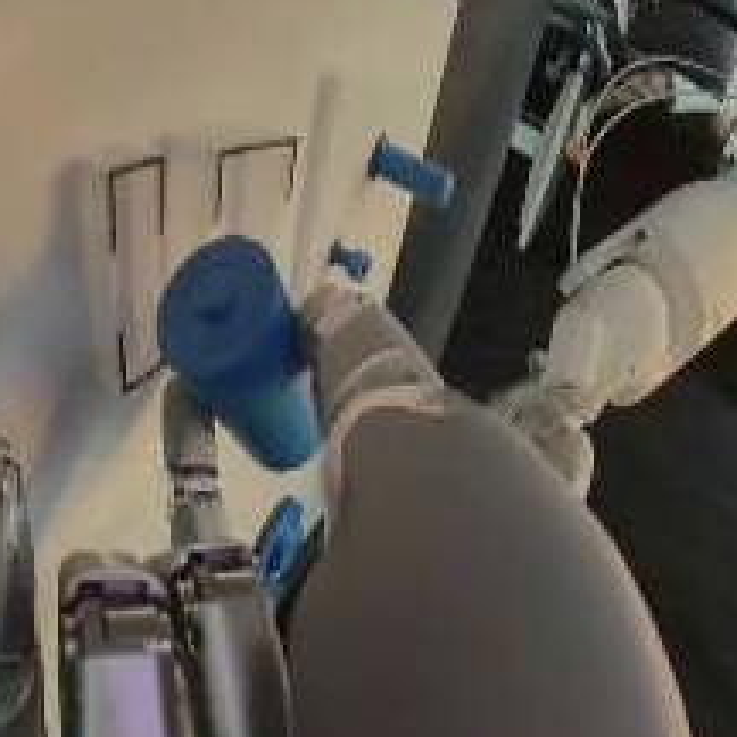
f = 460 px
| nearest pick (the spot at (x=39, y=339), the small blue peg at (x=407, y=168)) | the spot at (x=39, y=339) |
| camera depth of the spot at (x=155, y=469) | 0.17 meters |
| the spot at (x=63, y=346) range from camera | 0.11 meters |
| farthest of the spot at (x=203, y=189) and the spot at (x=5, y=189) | the spot at (x=203, y=189) |
